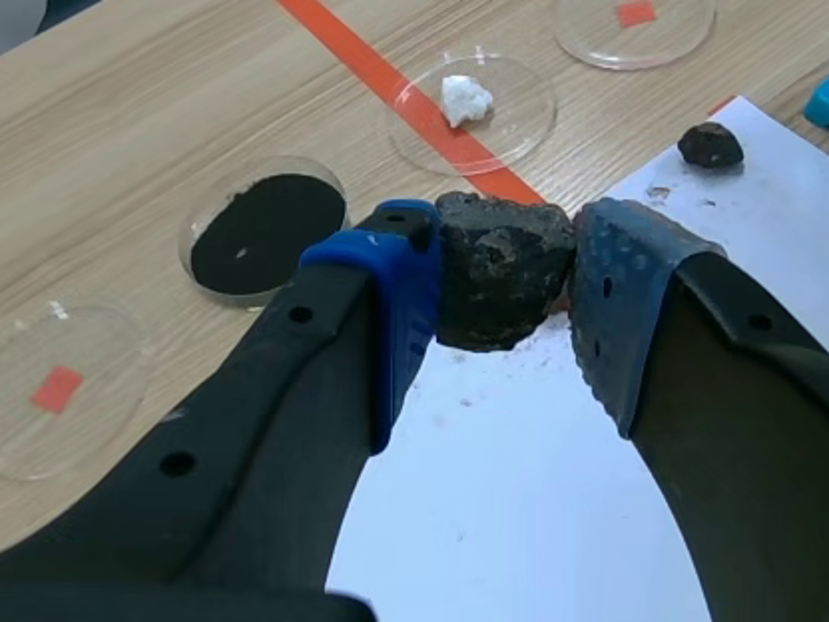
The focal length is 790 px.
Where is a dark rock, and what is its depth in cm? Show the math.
Location: (505, 252)
Opposite edges: (505, 201), (508, 346)
Size in the image = √((508 − 505)² + (346 − 201)²) = 145 px
Real size ≈ 2.8 cm
Depth = focal length × real size / size in the image = 790 × 2.8 / 145 = 15.3 cm
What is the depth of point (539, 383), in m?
0.323
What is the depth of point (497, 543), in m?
0.289
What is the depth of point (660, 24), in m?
0.439
